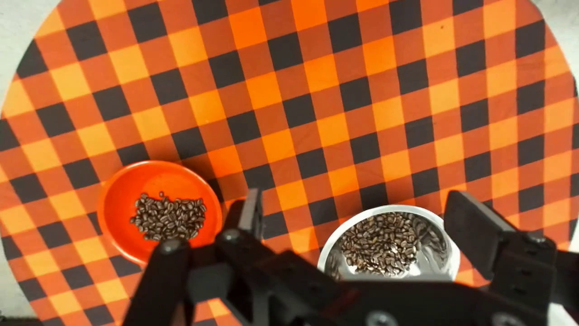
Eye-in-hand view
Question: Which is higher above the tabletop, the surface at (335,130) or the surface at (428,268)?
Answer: The surface at (428,268).

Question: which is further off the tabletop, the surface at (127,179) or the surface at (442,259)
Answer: The surface at (442,259).

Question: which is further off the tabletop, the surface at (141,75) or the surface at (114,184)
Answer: The surface at (114,184).

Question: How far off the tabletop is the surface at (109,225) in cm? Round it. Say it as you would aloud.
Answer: Three centimetres.

